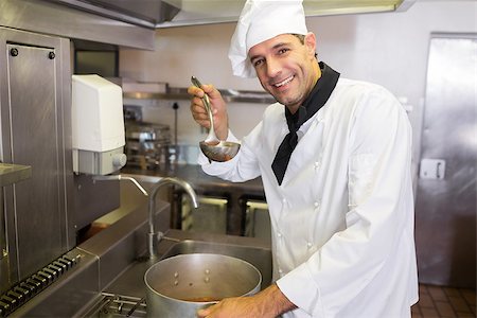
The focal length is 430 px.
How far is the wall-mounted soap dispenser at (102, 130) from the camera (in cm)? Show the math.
Edge pixels: (97, 74), (100, 175)
True size ≈ 33.7 cm
Apparent size = sqrt((100 - 97)^2 + (175 - 74)^2) = 101 px
Depth = focal length * true size / apparent size = 430 * 33.7 / 101 = 143.5 cm
